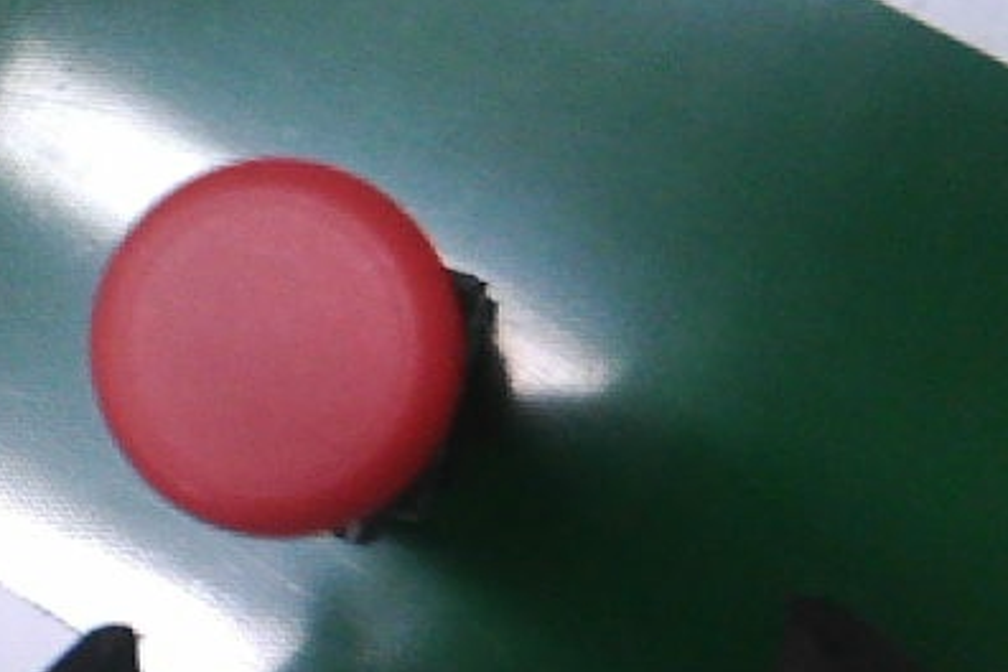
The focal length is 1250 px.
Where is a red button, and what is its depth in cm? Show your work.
Position in the image: (281, 322)
Edges: (147, 216), (411, 481)
Apparent size = sqrt((411 - 147)**2 + (481 - 216)**2) = 374 px
Real size ~ 3.3 cm
Distance from the camera = focal length * real size / apparent size = 1250 * 3.3 / 374 = 11.0 cm
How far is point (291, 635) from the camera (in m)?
0.197
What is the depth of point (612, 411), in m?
0.194
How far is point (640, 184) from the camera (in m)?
0.196
